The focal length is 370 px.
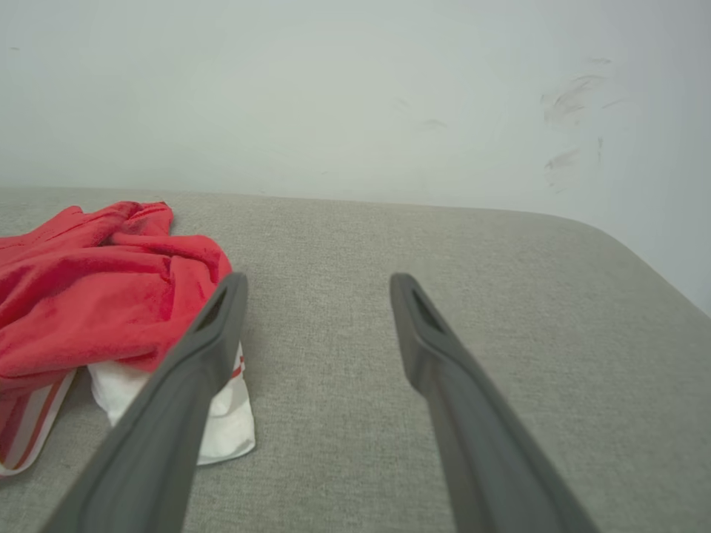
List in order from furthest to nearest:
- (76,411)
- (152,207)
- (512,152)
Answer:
(512,152) → (152,207) → (76,411)

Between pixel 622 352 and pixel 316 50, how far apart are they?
0.495 m

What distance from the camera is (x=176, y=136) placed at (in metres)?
0.554

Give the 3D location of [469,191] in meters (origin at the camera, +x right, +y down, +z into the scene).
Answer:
(0.187, -0.125, 0.619)

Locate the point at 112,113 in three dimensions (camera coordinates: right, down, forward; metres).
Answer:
(-0.389, -0.247, 0.531)

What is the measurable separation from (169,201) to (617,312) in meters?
0.451

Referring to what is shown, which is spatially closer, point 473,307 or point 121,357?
point 121,357

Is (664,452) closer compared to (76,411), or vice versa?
(76,411)

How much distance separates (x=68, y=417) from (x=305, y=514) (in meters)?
0.136

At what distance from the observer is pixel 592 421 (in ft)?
0.720

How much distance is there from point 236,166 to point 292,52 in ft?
0.643

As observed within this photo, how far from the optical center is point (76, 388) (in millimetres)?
187

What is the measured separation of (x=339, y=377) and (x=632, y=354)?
0.209 m

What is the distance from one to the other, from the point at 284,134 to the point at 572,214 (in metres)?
0.499

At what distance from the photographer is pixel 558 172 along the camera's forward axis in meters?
0.604

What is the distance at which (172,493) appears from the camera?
2.35 inches

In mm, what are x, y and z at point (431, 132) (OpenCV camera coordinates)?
(115, -205, 566)

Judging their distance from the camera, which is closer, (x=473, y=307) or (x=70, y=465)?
(x=70, y=465)

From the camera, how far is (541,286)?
1.062ft

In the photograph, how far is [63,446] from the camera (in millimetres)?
164

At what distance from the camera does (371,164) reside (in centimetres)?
58.9

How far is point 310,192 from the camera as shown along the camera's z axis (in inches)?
24.08

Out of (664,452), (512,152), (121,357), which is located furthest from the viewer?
(512,152)
